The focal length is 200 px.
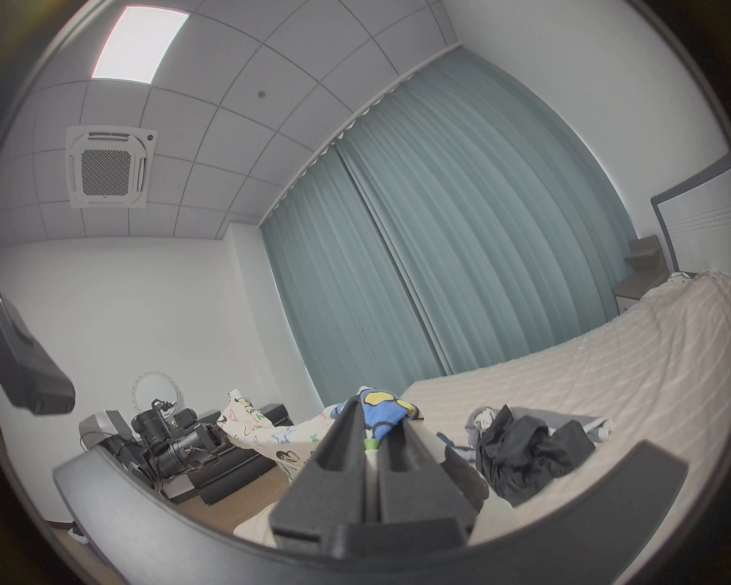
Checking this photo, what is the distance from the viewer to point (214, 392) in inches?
64.24

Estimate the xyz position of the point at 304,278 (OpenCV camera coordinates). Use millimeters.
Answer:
(-687, -157, 2173)

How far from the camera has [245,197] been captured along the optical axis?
6.707 feet

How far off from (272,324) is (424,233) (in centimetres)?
192.8

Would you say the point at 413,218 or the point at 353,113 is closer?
the point at 413,218

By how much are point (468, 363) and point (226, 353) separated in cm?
246.0

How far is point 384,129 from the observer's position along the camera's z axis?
150.4 centimetres

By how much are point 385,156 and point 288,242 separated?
58.53 inches

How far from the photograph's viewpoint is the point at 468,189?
1.21 meters

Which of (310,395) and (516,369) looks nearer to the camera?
(516,369)

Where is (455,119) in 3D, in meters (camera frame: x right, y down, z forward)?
(0.724, -1.386, 1.168)

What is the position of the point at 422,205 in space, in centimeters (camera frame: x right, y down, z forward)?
(44.1, -66.8, 141.0)

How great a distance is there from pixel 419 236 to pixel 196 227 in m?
2.72

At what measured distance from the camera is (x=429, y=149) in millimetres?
1321

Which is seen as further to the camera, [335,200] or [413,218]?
[335,200]

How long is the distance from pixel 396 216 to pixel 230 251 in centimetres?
218.3

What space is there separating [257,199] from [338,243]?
136.0cm

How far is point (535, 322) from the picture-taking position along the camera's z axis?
1.05m

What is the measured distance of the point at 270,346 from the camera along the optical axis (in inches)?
81.25

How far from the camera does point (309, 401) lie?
2.11 metres

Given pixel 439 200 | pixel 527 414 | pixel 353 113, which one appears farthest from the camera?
pixel 353 113

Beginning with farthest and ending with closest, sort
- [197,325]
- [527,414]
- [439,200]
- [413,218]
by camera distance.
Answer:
[197,325] → [413,218] → [439,200] → [527,414]

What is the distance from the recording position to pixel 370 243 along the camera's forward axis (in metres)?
1.68
